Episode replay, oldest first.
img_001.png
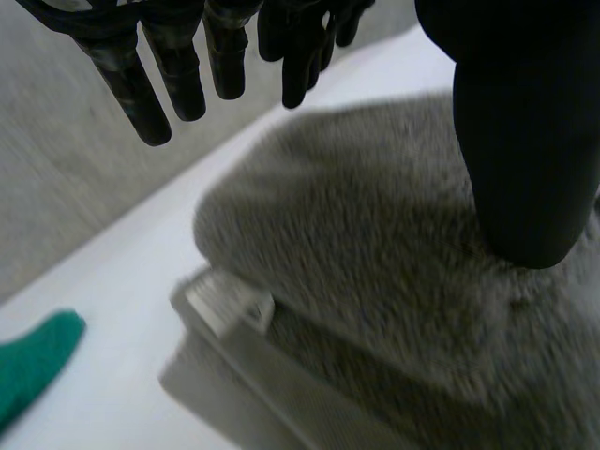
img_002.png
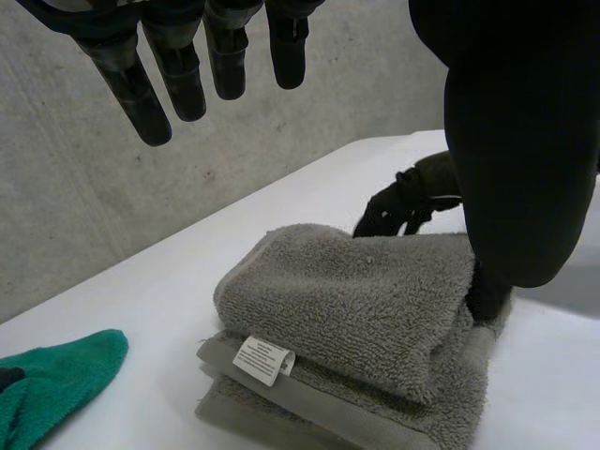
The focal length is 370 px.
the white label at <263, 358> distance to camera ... 23.2 cm
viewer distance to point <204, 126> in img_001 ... 65.9 cm
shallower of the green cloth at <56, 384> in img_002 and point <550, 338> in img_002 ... Point <550, 338> in img_002
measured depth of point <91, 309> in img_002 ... 49.1 cm
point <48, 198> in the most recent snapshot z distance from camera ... 57.0 cm
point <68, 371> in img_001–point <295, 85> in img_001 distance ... 24.8 cm
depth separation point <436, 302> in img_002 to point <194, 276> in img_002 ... 28.3 cm
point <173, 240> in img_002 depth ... 66.6 cm
